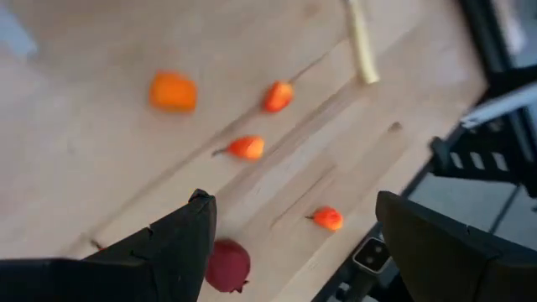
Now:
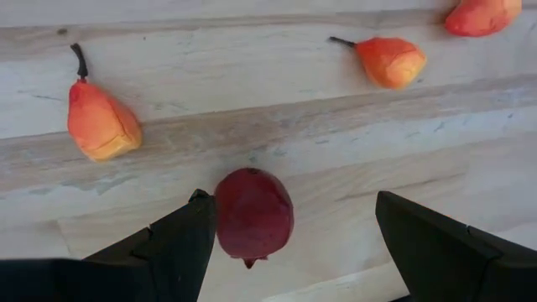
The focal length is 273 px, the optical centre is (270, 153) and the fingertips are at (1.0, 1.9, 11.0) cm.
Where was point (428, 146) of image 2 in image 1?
[301, 166]
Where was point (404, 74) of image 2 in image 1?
[256, 151]
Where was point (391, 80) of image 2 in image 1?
[252, 157]
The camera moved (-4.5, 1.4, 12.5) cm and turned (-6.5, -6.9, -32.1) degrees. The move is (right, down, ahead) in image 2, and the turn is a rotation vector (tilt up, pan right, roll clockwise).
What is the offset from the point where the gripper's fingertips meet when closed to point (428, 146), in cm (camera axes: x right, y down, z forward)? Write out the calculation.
Same point in image 1: (301, 166)
Lens distortion: small
Corrected for the turn = (301, 166) rotated by (6.5, 6.9, 32.1) degrees = (330, 160)
Disparity in x = 330 − 428 = -98 px
Pixels from centre = 330 − 270 = 60 px
Depth = (focal length × move right − pixels from centre × move ahead) / disparity = (273 × (-4.5) − 60 × 12.5) / (-98) = (-1228.5 − 750) / (-98) = -1978.5 / (-98) = 20.2 cm
Right of the camera = (x − centre x) × depth / focal length = (428 − 270) × 20.2 / 273 = 11.7 cm
Down from the camera = (y − centre y) × depth / focal length = (146 − 153) × 20.2 / 273 = -0.5 cm
Offset = (right, down, depth) − fingertips = (11.7, -0.5, 20.2) − (1.0, 1.9, 11.0) = (10.7, -2.4, 9.2) cm
Between the fingers? no
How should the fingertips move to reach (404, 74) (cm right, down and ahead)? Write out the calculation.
Same point in image 1: (256, 151)
Lens distortion: small
Corrected for the turn = (256, 151) rotated by (6.5, 6.9, 32.1) degrees = (299, 123)
Disparity in x = 299 − 404 = -105 px
Pixels from centre = 299 − 270 = 29 px
Depth = (focal length × move right − pixels from centre × move ahead) / disparity = (273 × (-4.5) − 29 × 12.5) / (-105) = (-1228.5 − 362.5) / (-105) = -1591 / (-105) = 15.2 cm
Right of the camera ≈ 7.5 cm
Down from the camera ≈ -4.5 cm
Offset = (right, down, depth) − fingertips = (7.5, -4.5, 15.2) − (1.0, 1.9, 11.0) = (6.5, -6.4, 4.2) cm
Between the fingers? no
